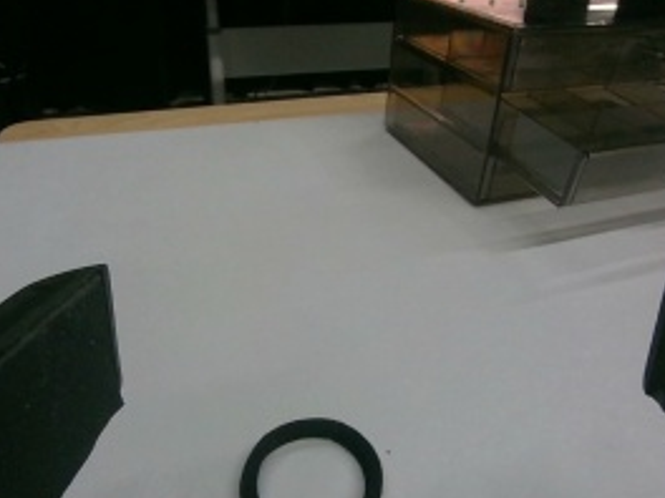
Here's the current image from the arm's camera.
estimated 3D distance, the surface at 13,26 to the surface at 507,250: 162.6 cm
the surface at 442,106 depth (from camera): 35.9 cm
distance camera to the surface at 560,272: 29.4 cm
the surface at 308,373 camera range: 22.7 cm
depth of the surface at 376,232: 32.0 cm
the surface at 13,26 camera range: 147.8 cm
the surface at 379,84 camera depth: 222.4 cm
